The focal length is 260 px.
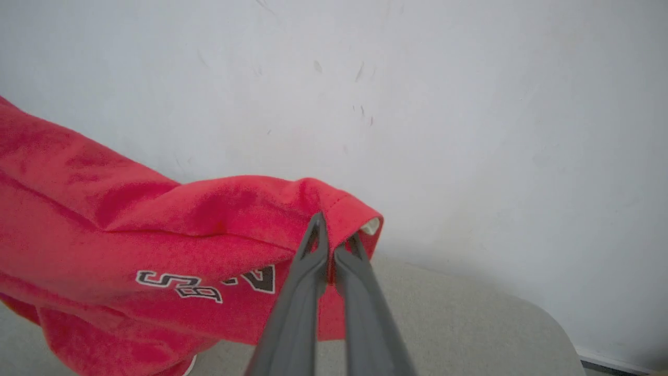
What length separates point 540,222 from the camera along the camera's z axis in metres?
0.423

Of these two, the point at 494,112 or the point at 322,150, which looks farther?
the point at 322,150

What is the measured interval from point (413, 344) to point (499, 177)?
280mm

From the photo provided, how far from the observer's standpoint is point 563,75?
29.4 cm

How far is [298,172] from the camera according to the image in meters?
0.511

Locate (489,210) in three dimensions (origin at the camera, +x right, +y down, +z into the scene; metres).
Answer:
(0.265, 0.006, 0.438)

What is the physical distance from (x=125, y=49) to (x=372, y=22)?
0.458 metres

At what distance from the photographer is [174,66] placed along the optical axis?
1.462ft

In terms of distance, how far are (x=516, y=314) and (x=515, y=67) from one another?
1.096ft

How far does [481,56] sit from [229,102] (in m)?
0.399

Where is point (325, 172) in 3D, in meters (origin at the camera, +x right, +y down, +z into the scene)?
(-0.019, -0.067, 0.490)

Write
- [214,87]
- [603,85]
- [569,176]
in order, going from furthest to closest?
1. [214,87]
2. [569,176]
3. [603,85]

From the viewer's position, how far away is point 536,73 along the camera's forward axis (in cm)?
30.1

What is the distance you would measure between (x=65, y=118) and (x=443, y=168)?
93.5cm

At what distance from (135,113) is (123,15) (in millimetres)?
198

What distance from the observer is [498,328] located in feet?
1.132

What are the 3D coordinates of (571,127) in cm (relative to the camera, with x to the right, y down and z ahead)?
(30.9, -10.4, 32.4)

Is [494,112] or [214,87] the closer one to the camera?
[494,112]

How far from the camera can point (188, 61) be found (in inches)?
17.00

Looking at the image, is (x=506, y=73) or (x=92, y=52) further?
(x=92, y=52)

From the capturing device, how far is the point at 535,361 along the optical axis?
1.035 feet

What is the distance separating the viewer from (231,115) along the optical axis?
0.474 meters

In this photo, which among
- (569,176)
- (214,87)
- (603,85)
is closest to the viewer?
(603,85)
